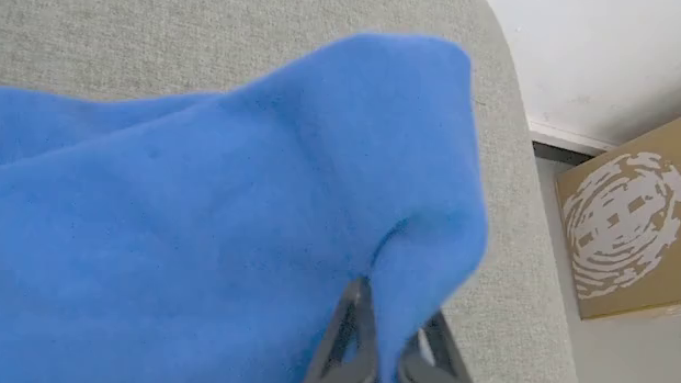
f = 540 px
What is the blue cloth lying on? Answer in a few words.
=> a grey fabric-covered surface
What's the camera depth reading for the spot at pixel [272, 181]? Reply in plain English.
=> In this image, the depth of the spot at pixel [272, 181] is roughly 13.7 centimetres.
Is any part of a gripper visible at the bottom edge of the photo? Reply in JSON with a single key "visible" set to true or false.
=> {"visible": true}
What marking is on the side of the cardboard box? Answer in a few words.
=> a pale circular design of broken rings
